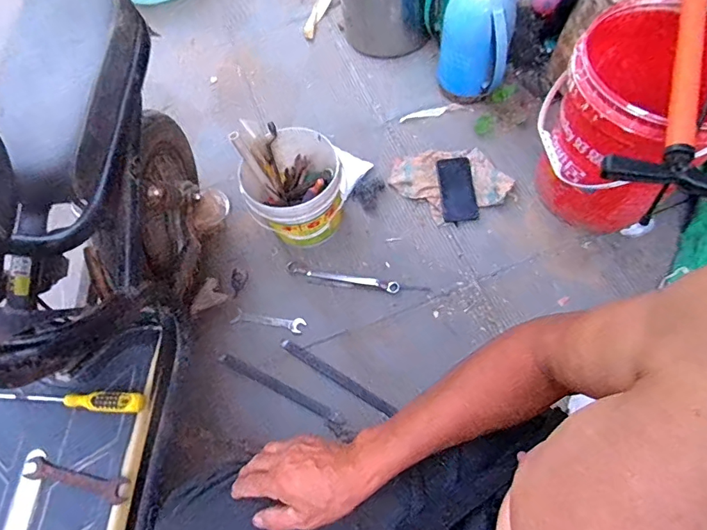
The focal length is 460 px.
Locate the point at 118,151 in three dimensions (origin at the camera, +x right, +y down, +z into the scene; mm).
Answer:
(-313, -151, 605)

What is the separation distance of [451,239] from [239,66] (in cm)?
82.7

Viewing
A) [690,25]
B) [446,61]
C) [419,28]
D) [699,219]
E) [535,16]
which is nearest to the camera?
[690,25]

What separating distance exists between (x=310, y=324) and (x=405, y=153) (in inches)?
19.42

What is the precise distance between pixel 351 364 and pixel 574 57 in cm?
68.0

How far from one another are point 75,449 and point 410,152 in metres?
0.905

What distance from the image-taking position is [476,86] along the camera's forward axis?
3.624 feet

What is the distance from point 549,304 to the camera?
0.932m

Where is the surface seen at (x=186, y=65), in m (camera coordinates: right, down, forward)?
(-0.488, -0.583, 1.332)

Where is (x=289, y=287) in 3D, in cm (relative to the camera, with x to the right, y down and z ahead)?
(-13.9, 5.0, 99.7)

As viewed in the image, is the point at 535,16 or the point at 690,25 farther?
the point at 535,16

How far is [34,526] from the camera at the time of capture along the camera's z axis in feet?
1.934

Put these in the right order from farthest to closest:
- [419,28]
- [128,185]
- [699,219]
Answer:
[419,28], [699,219], [128,185]

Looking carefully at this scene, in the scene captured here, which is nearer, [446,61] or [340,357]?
[340,357]

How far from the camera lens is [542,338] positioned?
1.313 ft

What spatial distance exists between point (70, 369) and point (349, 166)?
0.723 m

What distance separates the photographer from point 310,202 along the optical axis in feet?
2.915

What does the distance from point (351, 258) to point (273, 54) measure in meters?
0.743

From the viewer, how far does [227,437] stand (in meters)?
0.829

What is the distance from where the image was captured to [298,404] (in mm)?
882

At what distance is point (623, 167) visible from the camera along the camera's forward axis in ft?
2.004

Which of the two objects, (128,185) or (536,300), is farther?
(536,300)

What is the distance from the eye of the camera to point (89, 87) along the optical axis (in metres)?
0.576
